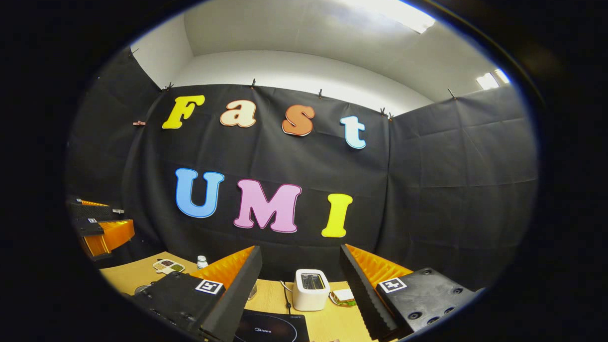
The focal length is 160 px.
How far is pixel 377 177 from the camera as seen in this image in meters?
1.043

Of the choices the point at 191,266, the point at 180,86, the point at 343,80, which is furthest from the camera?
the point at 343,80

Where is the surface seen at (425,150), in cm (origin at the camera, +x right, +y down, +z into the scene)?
(81.8, -16.4, 84.4)

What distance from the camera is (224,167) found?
0.884m

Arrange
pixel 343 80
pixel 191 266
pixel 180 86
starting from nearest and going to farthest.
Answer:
pixel 191 266, pixel 180 86, pixel 343 80

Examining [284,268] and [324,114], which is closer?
[284,268]

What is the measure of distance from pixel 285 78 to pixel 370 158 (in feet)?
4.007

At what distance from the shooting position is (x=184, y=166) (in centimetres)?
78.1

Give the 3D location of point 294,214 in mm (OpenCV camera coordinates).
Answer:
(-53, 287, 896)

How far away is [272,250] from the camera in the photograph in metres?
0.814

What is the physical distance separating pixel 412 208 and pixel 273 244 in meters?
0.883

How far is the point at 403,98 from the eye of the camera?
184.5 centimetres

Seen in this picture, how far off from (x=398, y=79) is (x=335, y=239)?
282.0 cm

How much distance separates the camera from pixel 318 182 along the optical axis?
96.8 centimetres

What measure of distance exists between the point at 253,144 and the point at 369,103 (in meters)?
1.190

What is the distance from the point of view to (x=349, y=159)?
1050 mm

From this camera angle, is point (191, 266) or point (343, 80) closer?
point (191, 266)

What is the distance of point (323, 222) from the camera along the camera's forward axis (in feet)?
2.969

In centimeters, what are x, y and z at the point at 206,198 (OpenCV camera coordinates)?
(-57.2, 17.8, 80.6)

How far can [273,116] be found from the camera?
1049mm

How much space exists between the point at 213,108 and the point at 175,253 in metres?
1.130

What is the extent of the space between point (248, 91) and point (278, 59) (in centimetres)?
86.0

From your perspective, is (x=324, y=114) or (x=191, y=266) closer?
(x=191, y=266)
